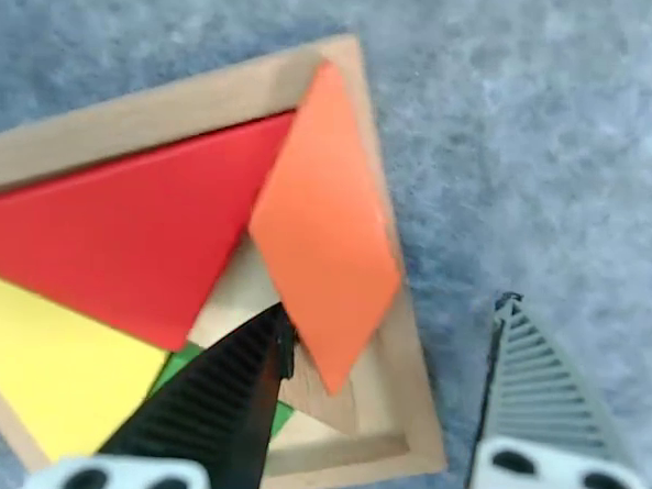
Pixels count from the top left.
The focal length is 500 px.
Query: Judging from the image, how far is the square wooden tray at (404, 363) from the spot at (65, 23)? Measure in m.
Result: 0.108
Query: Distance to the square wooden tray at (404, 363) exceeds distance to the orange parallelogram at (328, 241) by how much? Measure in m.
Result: 0.022
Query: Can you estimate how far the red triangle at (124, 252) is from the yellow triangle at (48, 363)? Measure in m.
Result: 0.041
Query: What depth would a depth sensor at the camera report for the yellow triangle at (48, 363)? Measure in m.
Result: 0.128
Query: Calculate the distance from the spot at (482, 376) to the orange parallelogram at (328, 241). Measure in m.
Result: 0.065
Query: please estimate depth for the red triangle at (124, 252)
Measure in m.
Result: 0.113
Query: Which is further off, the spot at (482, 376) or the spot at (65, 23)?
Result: spot at (482, 376)
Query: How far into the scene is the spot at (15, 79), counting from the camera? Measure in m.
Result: 0.106
